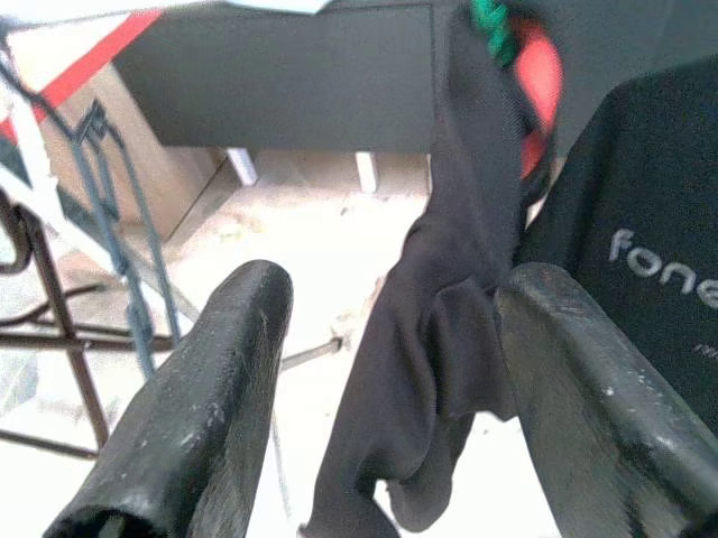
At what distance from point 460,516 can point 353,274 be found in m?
0.56

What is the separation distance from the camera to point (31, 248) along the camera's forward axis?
65.5 cm

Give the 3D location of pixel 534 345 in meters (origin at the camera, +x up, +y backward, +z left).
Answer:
(-0.013, -0.083, -0.032)

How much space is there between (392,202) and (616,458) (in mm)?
1204

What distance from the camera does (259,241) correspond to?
1218 mm

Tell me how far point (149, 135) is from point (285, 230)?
424 mm

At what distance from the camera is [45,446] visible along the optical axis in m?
0.79

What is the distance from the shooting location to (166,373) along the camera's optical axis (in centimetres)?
6.3

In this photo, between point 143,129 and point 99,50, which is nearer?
point 99,50

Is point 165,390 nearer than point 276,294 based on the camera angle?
Yes

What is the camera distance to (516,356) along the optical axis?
9.2 cm

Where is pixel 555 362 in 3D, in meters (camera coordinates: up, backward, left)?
(-0.015, -0.074, -0.032)

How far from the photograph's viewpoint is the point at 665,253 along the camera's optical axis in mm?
337

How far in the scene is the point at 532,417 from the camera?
0.279 ft

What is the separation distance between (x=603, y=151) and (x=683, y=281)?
115 millimetres

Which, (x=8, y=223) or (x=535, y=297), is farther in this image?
(x=8, y=223)

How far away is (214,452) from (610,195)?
1.234ft

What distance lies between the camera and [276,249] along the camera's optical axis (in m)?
1.19

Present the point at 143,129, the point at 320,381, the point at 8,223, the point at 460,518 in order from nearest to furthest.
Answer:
the point at 8,223 → the point at 460,518 → the point at 320,381 → the point at 143,129

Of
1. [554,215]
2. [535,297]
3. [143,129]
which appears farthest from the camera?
[143,129]

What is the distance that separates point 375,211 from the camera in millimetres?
1228

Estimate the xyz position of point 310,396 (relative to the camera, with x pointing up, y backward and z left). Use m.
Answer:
(-0.251, -0.918, 0.105)
